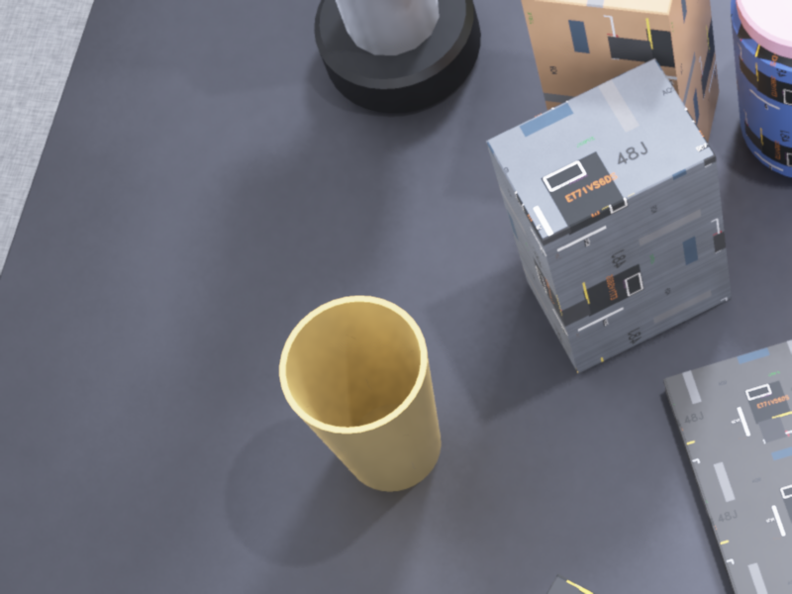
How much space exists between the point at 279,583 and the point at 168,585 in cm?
6.0

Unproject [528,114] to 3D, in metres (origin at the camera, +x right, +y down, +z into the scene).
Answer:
(0.075, -0.104, 1.249)

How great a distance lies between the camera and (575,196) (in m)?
1.042

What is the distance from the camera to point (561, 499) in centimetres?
114.3

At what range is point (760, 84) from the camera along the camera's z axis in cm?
112.4

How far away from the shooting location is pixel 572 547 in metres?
1.130

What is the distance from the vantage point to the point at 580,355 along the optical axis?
1155 mm

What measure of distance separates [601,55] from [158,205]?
12.14 inches

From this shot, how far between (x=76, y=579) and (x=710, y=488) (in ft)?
1.115

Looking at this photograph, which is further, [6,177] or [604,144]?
[6,177]

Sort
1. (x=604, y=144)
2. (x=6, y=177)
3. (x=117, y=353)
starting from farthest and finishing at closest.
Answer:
(x=6, y=177) > (x=117, y=353) > (x=604, y=144)

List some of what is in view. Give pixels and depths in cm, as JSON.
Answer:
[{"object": "cup", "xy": [362, 385], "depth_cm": 115.9}]

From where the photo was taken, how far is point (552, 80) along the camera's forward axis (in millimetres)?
1117

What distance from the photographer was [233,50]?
4.283ft

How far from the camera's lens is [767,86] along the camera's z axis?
1.120 meters

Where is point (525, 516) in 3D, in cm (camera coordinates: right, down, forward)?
(6.7, 11.4, 114.2)

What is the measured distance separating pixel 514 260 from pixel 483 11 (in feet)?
0.545

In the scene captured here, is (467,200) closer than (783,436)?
No
